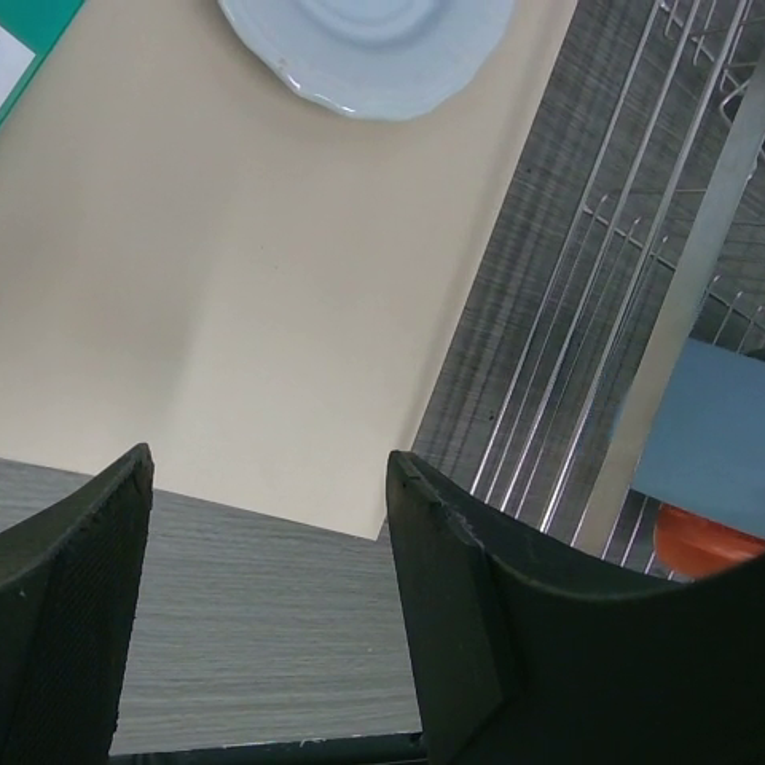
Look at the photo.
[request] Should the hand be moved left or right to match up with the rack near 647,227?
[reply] To center on the rack near 647,227, the arm must translate right.
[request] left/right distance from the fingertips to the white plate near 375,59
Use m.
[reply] To line the gripper up with the white plate near 375,59, it needs to move 0.040 m right.
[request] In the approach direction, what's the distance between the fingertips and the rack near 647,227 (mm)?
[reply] Along where the gripper points, the separation between its tips and the rack near 647,227 is 238 mm.
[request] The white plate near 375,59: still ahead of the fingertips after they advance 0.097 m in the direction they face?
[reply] yes
